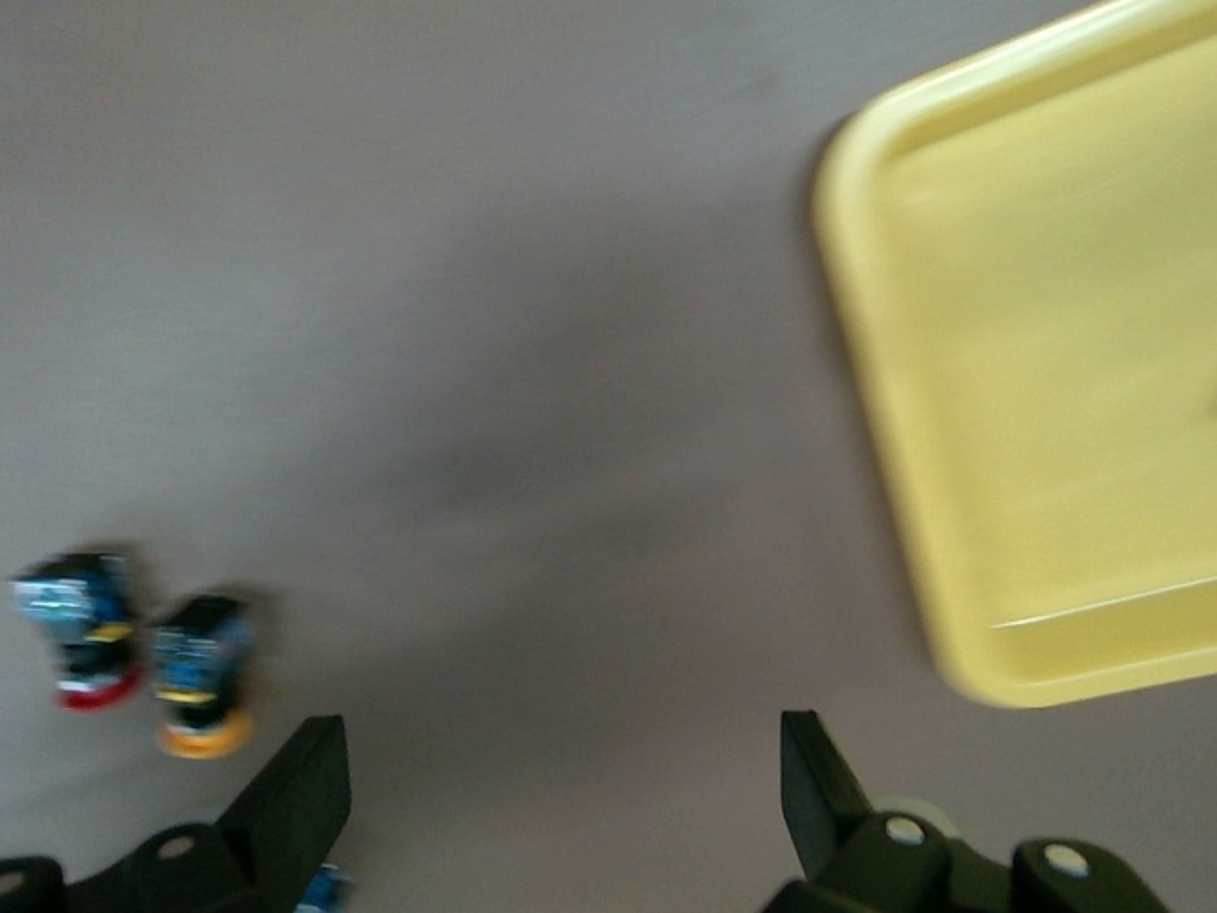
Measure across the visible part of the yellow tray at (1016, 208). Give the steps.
Physical span ≈ 26.1 cm
Edges: (1015, 40), (1015, 704)
Span in pixels = 704 - 40 = 664 px
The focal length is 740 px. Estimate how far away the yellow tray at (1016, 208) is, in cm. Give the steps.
Depth = focal length × physical span / span in pixels = 740 × 26.1 / 664 = 29.1 cm
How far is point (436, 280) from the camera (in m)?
0.310
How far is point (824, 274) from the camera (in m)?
0.291
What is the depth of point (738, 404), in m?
0.314
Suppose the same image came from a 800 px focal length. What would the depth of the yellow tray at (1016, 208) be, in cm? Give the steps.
Depth = focal length × physical span / span in pixels = 800 × 26.1 / 664 = 31.4 cm
